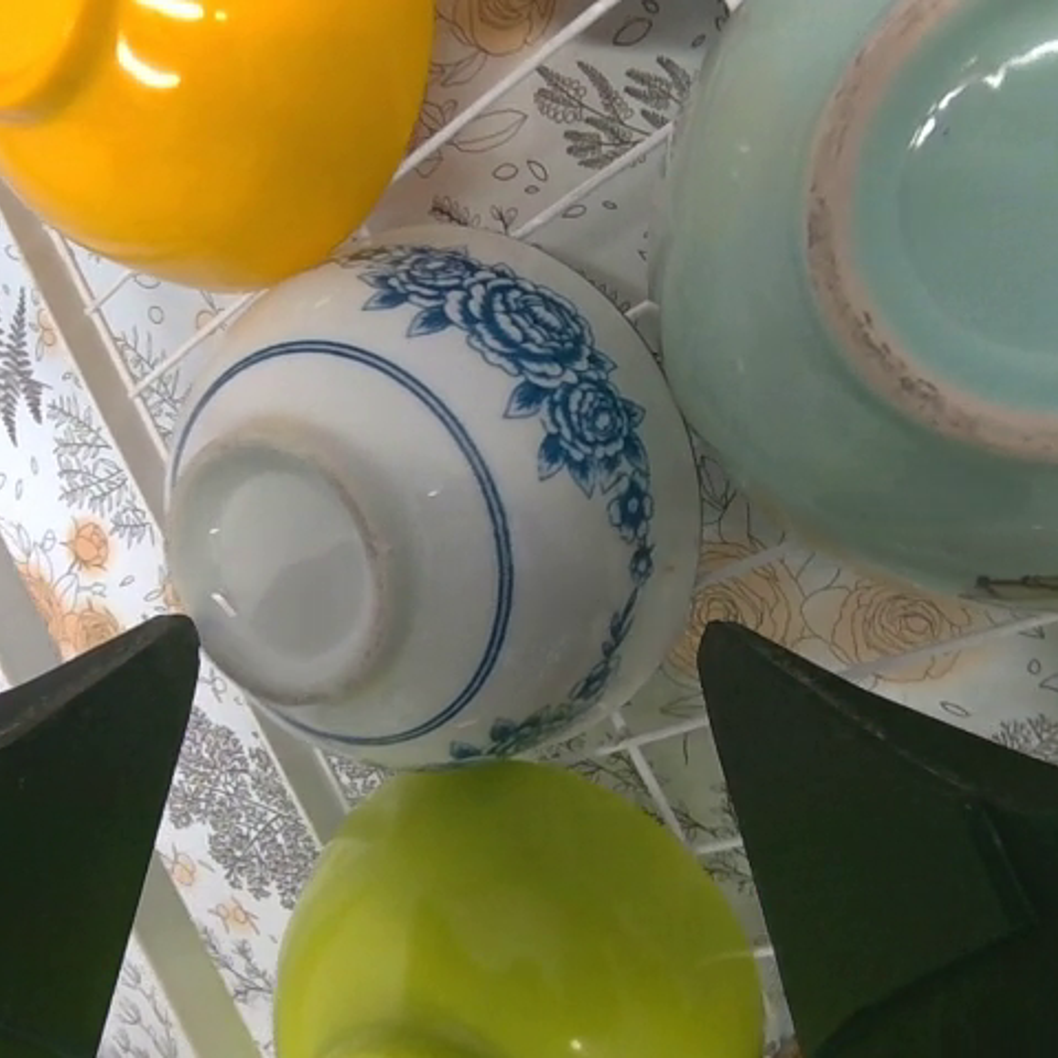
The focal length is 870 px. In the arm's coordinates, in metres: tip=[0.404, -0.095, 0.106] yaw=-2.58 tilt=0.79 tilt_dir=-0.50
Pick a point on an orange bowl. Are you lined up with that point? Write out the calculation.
Orange bowl: at (186, 111)
Going straight down, the gripper lands at: (446, 641)
Offset right in the picture ≈ -0.051 m
Offset up in the picture ≈ 0.090 m
Picture right, in the arm's axes = (cos(yaw), sin(yaw)) = (cos(-2.58), sin(-2.58)) = (-0.846, -0.533)
Picture up, in the arm's axes = (-sin(yaw), cos(yaw)) = (0.533, -0.846)
Move = offset right × picture right + offset up × picture up = -0.051 × (-0.846, -0.533) + 0.090 × (0.533, -0.846) = (0.091, -0.049) m
Target = tip + move = (0.404, -0.095) + (0.091, -0.049) = (0.495, -0.144) m
Length of the move = √(0.091² + (-0.049)²) = 0.103 m
Lined up (within 0.02 m)? 0.103 ≥ 0.02, so no
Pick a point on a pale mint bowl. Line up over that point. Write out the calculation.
Pale mint bowl: at (957, 287)
Going straight down, the gripper lands at: (446, 641)
Offset right in the picture ≈ 0.070 m
Offset up in the picture ≈ 0.055 m
Picture right, in the arm's axes = (cos(yaw), sin(yaw)) = (cos(-2.58), sin(-2.58)) = (-0.846, -0.533)
Picture up, in the arm's axes = (-sin(yaw), cos(yaw)) = (0.533, -0.846)
Move = offset right × picture right + offset up × picture up = 0.070 × (-0.846, -0.533) + 0.055 × (0.533, -0.846) = (-0.030, -0.084) m
Target = tip + move = (0.404, -0.095) + (-0.030, -0.084) = (0.374, -0.179) m
Length of the move = √((-0.030)² + (-0.084)²) = 0.089 m
Lined up before moving (within 0.02 m)? 0.089 ≥ 0.02, so no
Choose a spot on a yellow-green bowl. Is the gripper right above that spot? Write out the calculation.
Yellow-green bowl: at (516, 915)
Going straight down, the gripper lands at: (446, 641)
Offset right in the picture ≈ 0.011 m
Offset up in the picture ≈ -0.053 m
Picture right, in the arm's axes = (cos(yaw), sin(yaw)) = (cos(-2.58), sin(-2.58)) = (-0.846, -0.533)
Picture up, in the arm's axes = (-sin(yaw), cos(yaw)) = (0.533, -0.846)
Move = offset right × picture right + offset up × picture up = 0.011 × (-0.846, -0.533) + (-0.053) × (0.533, -0.846) = (-0.038, 0.039) m
Target = tip + move = (0.404, -0.095) + (-0.038, 0.039) = (0.366, -0.056) m
Length of the move = √((-0.038)² + 0.039²) = 0.054 m
Lined up (within 0.02 m)? 0.054 ≥ 0.02, so no
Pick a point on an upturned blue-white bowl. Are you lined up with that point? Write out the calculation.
Upturned blue-white bowl: at (428, 497)
Going straight down, the gripper lands at: (446, 641)
Offset right in the picture ≈ 0.000 m
Offset up in the picture ≈ 0.026 m
Picture right, in the arm's axes = (cos(yaw), sin(yaw)) = (cos(-2.58), sin(-2.58)) = (-0.846, -0.533)
Picture up, in the arm's axes = (-sin(yaw), cos(yaw)) = (0.533, -0.846)
Move = offset right × picture right + offset up × picture up = 0.000 × (-0.846, -0.533) + 0.026 × (0.533, -0.846) = (0.014, -0.022) m
Target = tip + move = (0.404, -0.095) + (0.014, -0.022) = (0.418, -0.117) m
Length of the move = √(0.014² + (-0.022)²) = 0.026 m
Lined up (within 0.02 m)? 0.026 ≥ 0.02, so no
